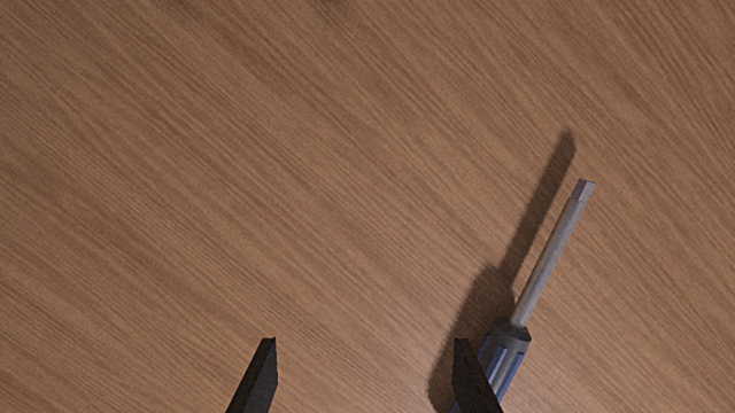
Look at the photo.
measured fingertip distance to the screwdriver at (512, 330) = 9.5 cm.
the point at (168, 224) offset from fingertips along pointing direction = 7.3 cm.
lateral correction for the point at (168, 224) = Left.
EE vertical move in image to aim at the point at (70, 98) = Up.
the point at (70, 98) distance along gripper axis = 7.3 cm.
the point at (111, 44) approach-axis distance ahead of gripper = 7.2 cm.
